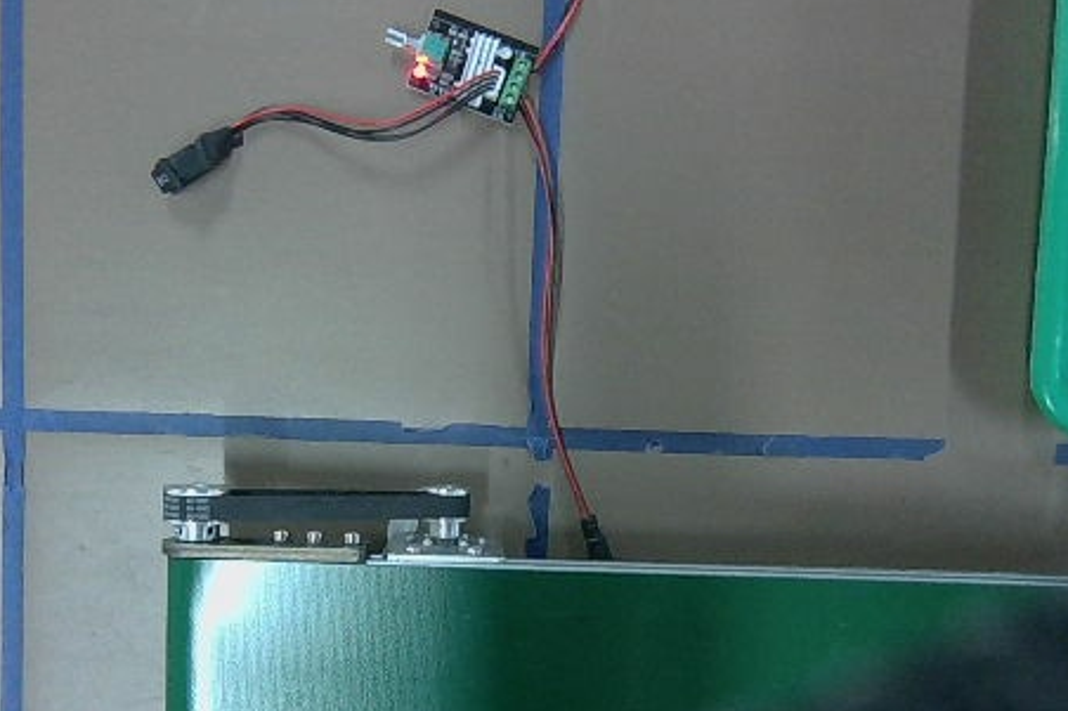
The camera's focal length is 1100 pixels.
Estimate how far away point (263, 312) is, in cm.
49.7
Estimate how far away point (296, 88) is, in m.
0.489
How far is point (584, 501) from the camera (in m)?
0.502
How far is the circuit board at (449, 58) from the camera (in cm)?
48.9
